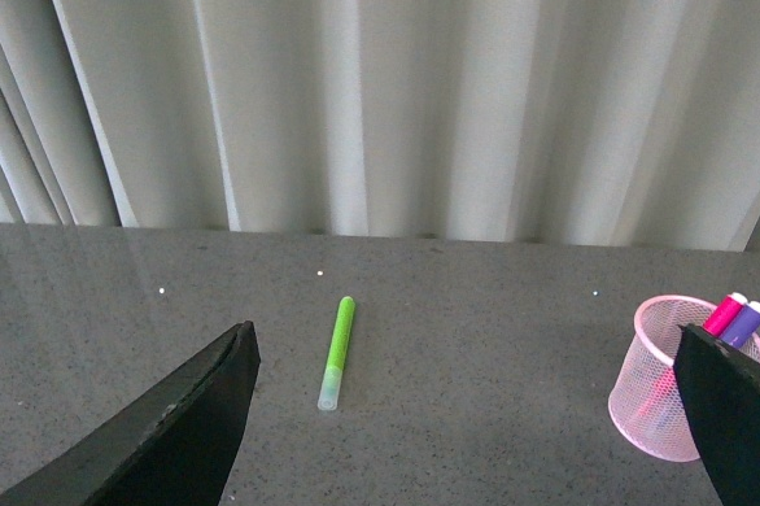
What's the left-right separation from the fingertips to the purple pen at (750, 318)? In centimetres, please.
Right by 20.1 centimetres
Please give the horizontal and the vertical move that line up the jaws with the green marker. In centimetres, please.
Left by 8.0 centimetres / down by 26.0 centimetres
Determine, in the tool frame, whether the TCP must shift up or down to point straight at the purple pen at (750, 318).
Down
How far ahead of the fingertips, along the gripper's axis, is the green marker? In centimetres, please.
About 23.5 centimetres
